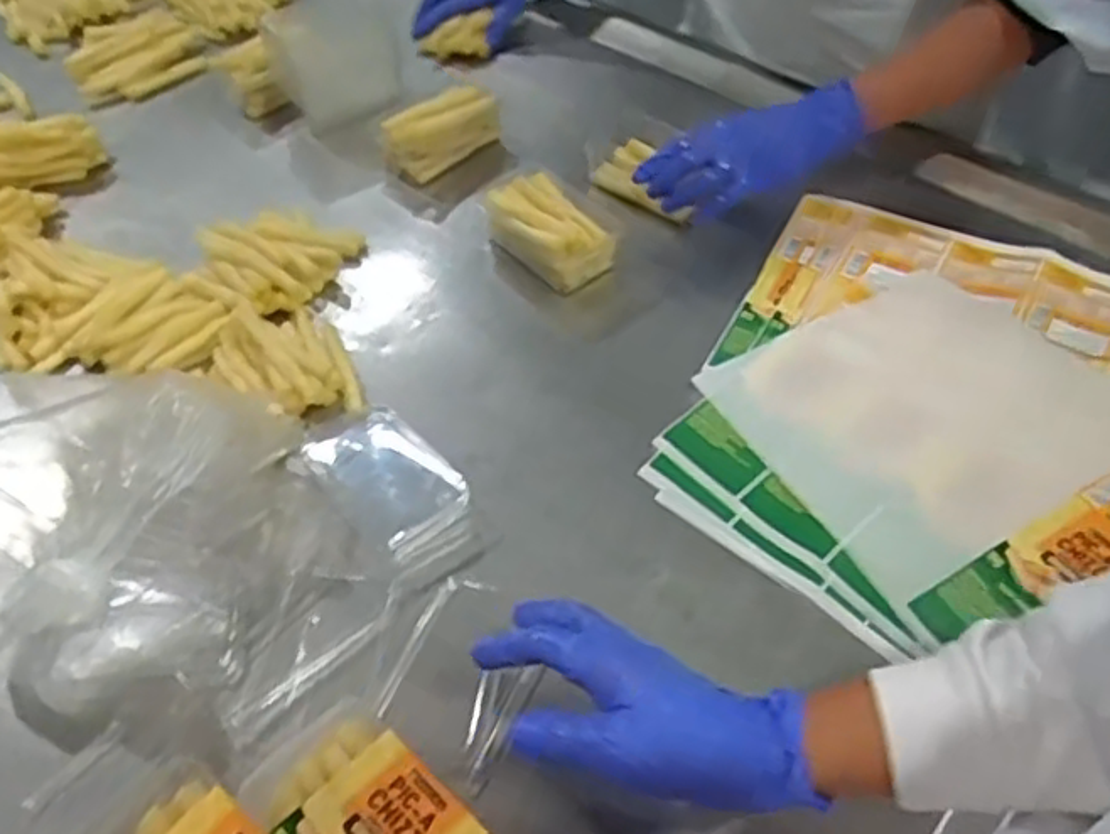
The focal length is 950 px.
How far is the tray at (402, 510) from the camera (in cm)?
65.1
